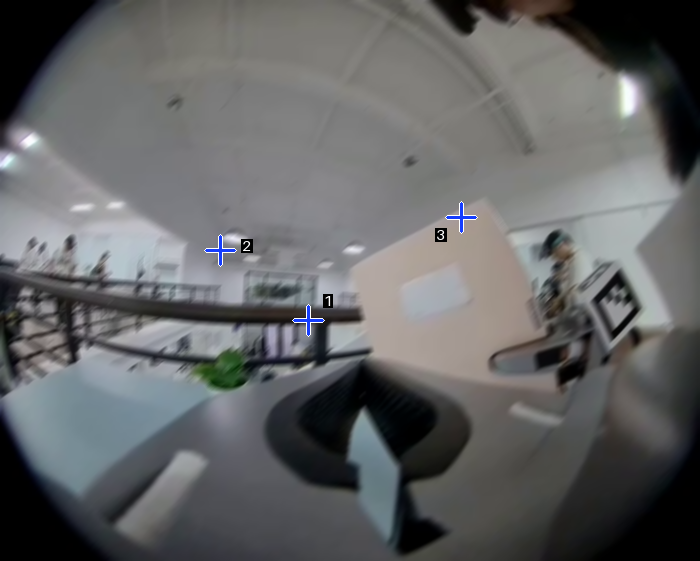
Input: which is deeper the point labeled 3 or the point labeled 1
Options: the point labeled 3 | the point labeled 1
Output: the point labeled 1
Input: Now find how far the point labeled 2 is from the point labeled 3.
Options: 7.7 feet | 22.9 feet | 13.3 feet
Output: 22.9 feet
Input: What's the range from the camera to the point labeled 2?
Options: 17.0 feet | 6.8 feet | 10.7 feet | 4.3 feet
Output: 17.0 feet
